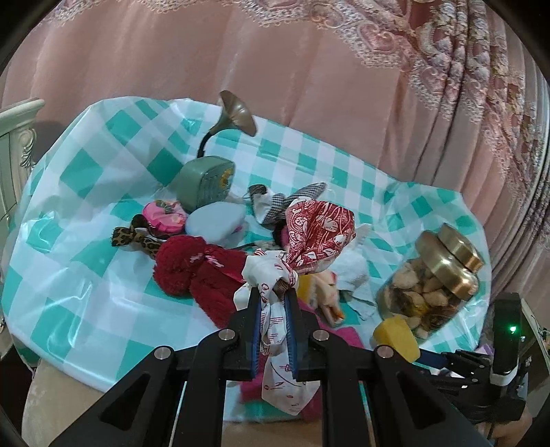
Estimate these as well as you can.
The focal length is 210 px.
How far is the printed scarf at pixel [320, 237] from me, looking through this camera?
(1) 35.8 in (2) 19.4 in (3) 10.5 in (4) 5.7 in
4
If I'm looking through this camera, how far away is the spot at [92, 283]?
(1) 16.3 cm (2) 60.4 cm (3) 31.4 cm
1
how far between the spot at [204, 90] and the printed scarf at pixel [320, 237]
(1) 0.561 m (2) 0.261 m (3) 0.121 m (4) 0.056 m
1
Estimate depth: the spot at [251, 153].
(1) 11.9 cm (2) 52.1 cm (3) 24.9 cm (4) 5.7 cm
2
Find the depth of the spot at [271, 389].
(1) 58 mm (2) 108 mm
2
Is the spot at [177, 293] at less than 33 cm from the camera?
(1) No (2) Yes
2
